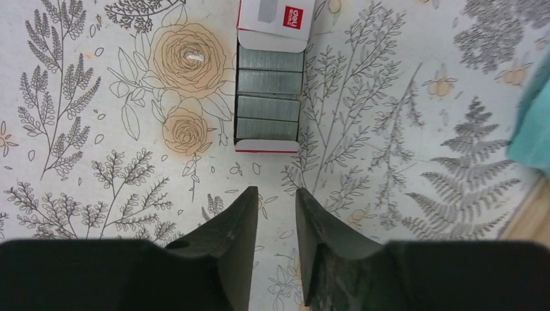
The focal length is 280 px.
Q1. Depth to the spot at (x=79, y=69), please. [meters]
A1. About 0.147 meters.

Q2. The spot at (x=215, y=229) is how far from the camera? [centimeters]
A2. About 8.7 centimeters.

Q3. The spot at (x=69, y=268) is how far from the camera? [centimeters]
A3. About 3.2 centimeters.

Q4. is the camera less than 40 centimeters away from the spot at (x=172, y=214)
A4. Yes.

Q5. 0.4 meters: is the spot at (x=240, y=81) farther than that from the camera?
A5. No.

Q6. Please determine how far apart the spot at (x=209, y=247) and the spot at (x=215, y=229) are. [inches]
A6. About 0.7 inches.

